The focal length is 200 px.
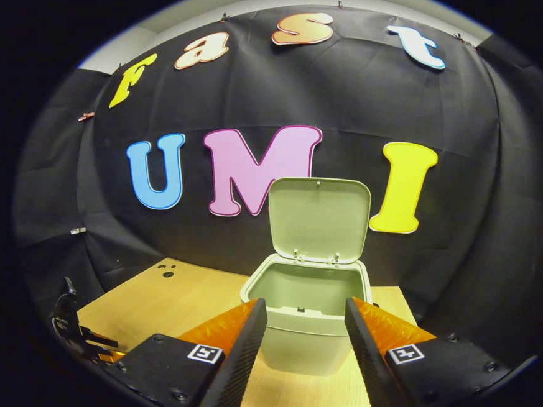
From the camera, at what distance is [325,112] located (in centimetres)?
45.8

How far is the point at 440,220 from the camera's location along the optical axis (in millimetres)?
439

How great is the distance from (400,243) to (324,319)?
0.435m

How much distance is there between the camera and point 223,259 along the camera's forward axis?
2.371 feet

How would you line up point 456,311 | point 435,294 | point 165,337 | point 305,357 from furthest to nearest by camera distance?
1. point 435,294
2. point 456,311
3. point 305,357
4. point 165,337

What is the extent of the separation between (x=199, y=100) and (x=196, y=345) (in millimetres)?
679

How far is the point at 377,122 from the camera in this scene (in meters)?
0.425

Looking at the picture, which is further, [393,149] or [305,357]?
[393,149]

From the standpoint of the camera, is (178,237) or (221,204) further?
(178,237)

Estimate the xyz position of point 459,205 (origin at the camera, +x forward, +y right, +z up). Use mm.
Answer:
(403, 547, 8)

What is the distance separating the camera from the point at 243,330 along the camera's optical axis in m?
0.094

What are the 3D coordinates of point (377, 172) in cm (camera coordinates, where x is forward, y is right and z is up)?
(46.2, 26.9, 9.6)

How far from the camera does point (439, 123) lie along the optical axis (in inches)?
14.22

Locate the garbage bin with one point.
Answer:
(306, 310)

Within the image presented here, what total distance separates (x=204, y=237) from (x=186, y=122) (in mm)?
456

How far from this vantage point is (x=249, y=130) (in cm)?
52.6

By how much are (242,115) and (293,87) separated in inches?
6.49

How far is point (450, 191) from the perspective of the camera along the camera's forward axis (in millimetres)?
403
